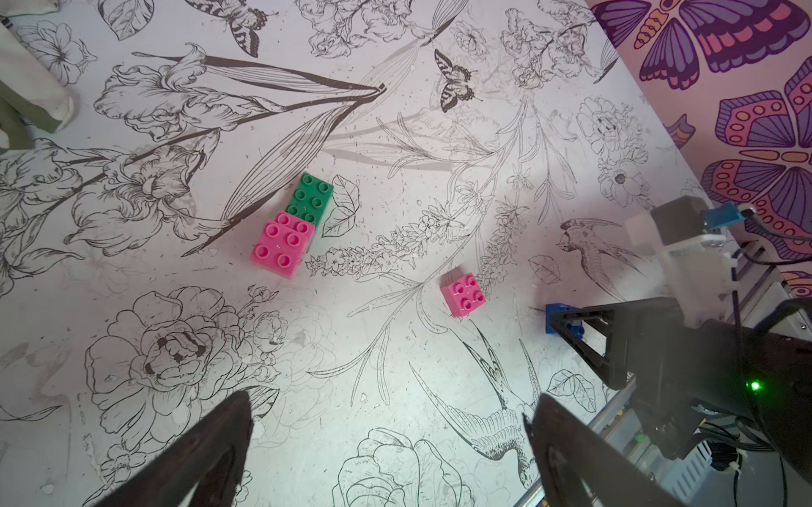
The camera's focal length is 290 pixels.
- On a slide of this picture viewed from its reverse side, which way from the pink brick at (463, 294) is the green brick at (314, 191), right or left?
= right
- Cropping away the upper part of the picture bit by bit, which of the pink brick at (463, 294) or the green brick at (314, 191) is the last to remain?
= the pink brick
- Would choosing the green brick at (314, 191) be an error if the request was for whichever of the green brick at (314, 191) and the pink brick at (463, 294) is further right in the image?
= yes
